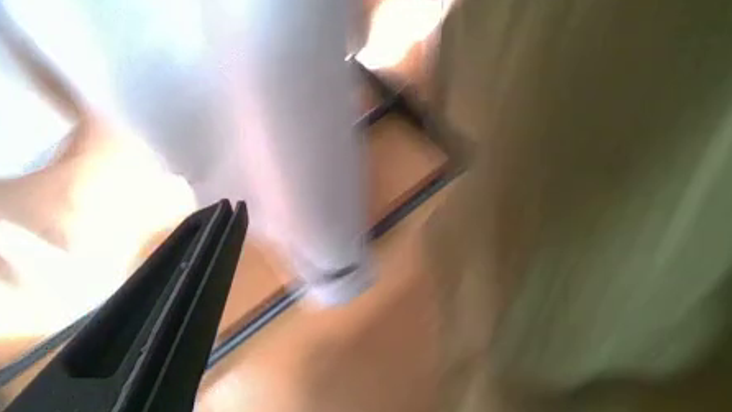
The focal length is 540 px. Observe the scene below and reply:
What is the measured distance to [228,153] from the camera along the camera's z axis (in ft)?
1.50

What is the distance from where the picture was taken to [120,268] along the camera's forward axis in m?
0.78

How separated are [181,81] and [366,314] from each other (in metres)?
0.46

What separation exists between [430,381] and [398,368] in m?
0.05

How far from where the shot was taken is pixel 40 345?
0.73 m

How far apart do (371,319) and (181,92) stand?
0.46m

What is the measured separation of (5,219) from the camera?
2.145ft

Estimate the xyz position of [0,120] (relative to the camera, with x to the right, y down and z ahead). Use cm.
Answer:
(-35.3, -8.2, 54.1)

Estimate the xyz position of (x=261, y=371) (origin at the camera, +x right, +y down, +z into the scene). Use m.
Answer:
(-0.142, 0.228, 0.729)

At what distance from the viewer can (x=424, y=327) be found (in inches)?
29.53

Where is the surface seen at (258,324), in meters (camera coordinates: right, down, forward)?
(-0.150, 0.167, 0.754)

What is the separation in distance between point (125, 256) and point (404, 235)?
0.40 m

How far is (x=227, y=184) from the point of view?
49.9 centimetres

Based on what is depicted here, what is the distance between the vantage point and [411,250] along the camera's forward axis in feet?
2.63

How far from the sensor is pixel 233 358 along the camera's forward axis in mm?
738

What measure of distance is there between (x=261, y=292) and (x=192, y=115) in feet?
1.33

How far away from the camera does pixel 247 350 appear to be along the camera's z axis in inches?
29.19
